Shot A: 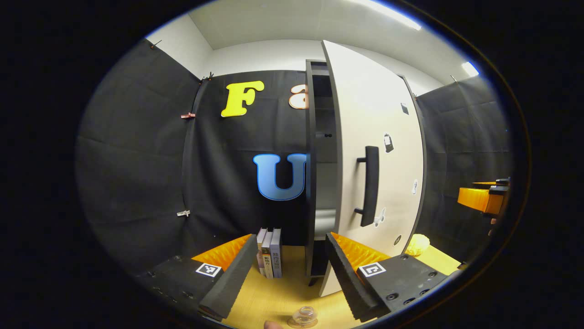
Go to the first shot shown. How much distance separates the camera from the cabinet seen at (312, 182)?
36.3 cm
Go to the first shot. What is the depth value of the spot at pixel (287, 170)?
82.1 cm
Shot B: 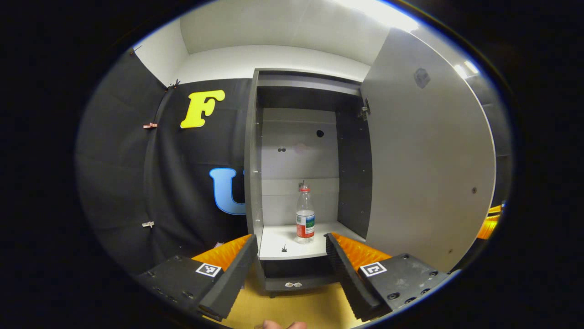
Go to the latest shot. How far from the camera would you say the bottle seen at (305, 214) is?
43.7 cm
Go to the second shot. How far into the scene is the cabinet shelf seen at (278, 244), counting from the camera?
42.2 cm
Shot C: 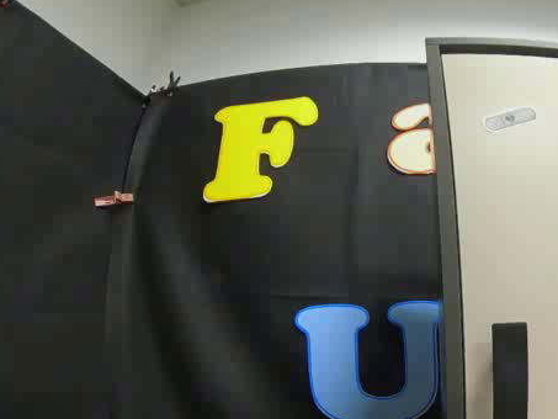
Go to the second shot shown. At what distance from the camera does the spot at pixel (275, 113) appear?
64.8 cm
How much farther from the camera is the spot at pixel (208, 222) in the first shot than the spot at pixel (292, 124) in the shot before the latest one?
14.5 cm
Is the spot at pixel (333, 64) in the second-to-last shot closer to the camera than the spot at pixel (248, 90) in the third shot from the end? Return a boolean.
false
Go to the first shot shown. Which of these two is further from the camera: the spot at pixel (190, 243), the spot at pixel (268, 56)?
the spot at pixel (268, 56)
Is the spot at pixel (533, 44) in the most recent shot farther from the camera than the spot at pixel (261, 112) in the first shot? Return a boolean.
false
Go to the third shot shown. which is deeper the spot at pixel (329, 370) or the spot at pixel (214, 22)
the spot at pixel (214, 22)
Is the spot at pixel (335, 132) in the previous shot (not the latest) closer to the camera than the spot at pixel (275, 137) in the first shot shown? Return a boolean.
true
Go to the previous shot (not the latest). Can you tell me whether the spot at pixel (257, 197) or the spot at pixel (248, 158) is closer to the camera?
the spot at pixel (248, 158)
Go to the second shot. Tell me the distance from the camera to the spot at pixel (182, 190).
67.7 cm
